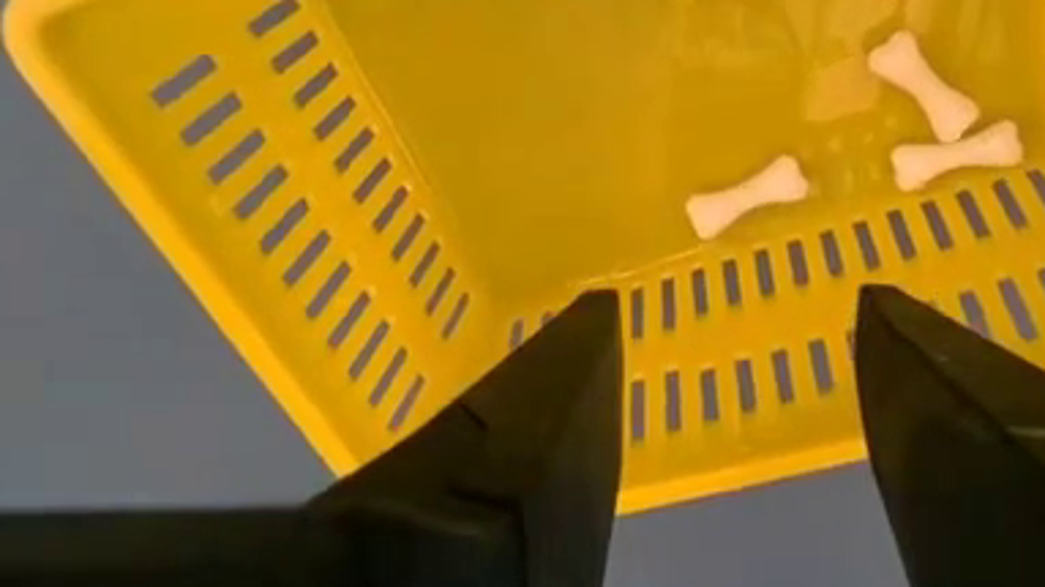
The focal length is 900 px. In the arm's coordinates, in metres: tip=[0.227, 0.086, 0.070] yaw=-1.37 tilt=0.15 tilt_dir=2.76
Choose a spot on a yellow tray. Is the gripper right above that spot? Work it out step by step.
Yellow tray: at (328, 252)
Where the gripper would land: (744, 114)
Offset right in the image ≈ -0.073 m
Offset up in the image ≈ -0.016 m
Image right, in the arm's axes = (cos(yaw), sin(yaw)) = (cos(-1.37), sin(-1.37)) = (0.199, -0.980)
Image up, in the arm's axes = (-sin(yaw), cos(yaw)) = (0.980, 0.199)
Move = offset right × image right + offset up × image up = -0.073 × (0.199, -0.980) + (-0.016) × (0.980, 0.199) = (-0.030, 0.068) m
Goal = tip + move = (0.227, 0.086) + (-0.030, 0.068) = (0.197, 0.154) m
Distance to move = √((-0.030)² + 0.068²) = 0.074 m
Lined up (within 0.02 m)? 0.074 ≥ 0.02, so no
